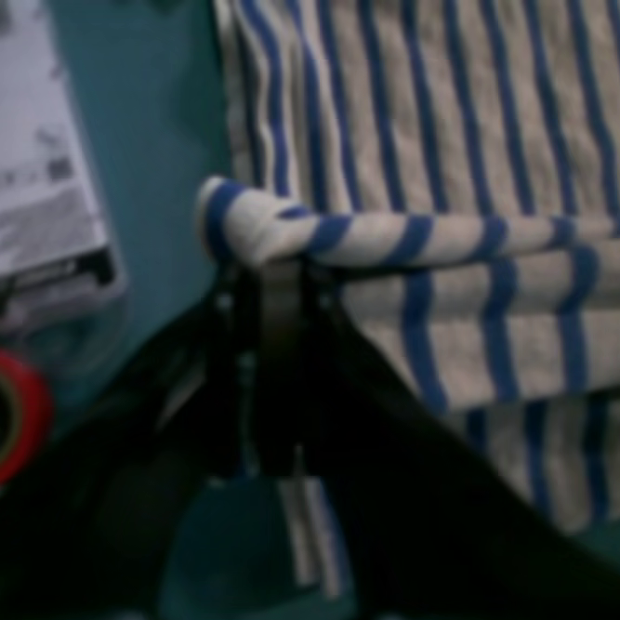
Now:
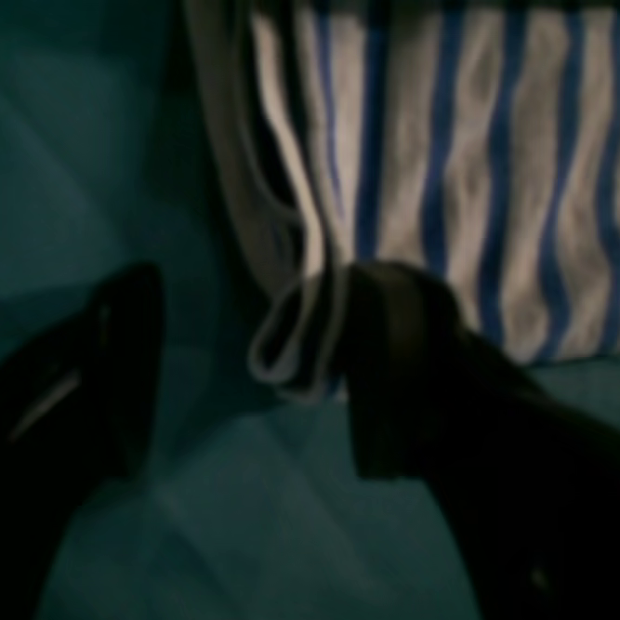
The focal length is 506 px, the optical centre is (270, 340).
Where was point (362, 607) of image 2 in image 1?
out of view
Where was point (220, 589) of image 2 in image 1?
out of view
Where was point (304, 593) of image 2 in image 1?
out of view
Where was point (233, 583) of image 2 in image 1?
out of view
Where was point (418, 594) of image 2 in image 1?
out of view
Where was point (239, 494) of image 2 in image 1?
out of view
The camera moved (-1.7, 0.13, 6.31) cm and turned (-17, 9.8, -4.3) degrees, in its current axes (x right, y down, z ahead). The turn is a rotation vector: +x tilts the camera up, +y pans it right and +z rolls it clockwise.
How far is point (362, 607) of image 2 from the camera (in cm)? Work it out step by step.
Same point in image 1: out of view, so can't triangulate
Estimated depth ≈ 15.2 cm
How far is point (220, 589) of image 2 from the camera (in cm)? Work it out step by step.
Same point in image 1: out of view, so can't triangulate
Estimated depth ≈ 14.2 cm
